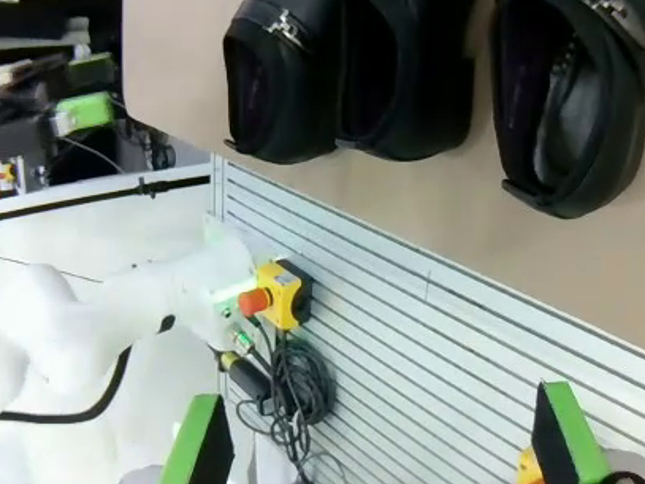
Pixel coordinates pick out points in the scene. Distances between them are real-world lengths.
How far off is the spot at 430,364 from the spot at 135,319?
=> about 17.6 inches
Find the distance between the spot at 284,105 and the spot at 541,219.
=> about 8.8 inches
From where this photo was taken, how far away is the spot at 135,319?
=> about 33.3 inches
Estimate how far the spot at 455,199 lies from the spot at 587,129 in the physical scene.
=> about 5.9 inches
